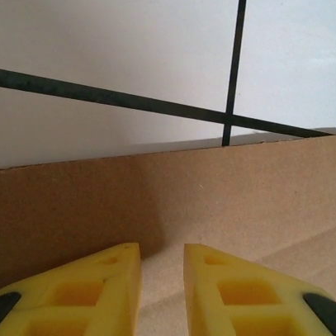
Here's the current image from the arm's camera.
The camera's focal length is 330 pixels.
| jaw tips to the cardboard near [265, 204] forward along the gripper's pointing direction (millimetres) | 37 |
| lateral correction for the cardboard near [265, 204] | right |
